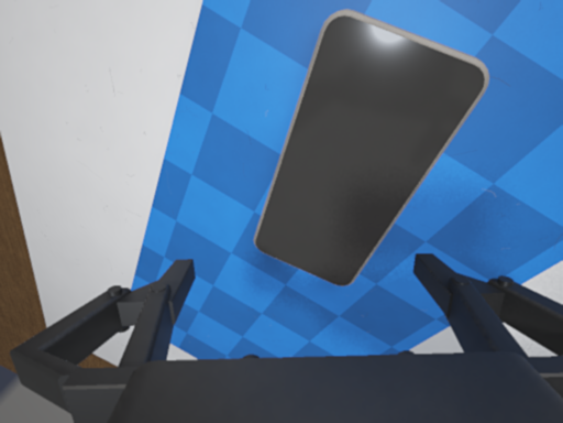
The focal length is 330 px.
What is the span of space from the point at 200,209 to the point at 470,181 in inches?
6.94

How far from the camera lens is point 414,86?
0.486 ft

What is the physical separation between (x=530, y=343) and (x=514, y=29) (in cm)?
20.4

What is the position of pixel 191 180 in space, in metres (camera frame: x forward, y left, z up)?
(0.231, 0.063, 0.022)

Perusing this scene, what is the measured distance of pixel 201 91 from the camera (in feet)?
0.623

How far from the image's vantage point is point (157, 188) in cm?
24.6

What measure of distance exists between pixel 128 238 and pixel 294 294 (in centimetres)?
15.8

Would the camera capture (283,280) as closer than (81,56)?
No

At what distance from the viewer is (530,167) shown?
0.526ft

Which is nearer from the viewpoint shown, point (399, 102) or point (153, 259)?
point (399, 102)

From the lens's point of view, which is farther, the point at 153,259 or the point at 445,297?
the point at 153,259

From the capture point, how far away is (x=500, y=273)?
0.199 metres

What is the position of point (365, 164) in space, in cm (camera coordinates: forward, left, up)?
(17.6, -4.5, 2.5)

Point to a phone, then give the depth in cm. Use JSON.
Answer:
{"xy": [362, 141], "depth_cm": 17.0}

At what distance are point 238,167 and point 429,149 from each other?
0.373 ft

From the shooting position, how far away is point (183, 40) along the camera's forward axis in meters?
0.178

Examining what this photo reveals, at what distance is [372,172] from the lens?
0.178 meters

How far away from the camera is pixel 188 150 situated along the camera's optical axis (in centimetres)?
21.7
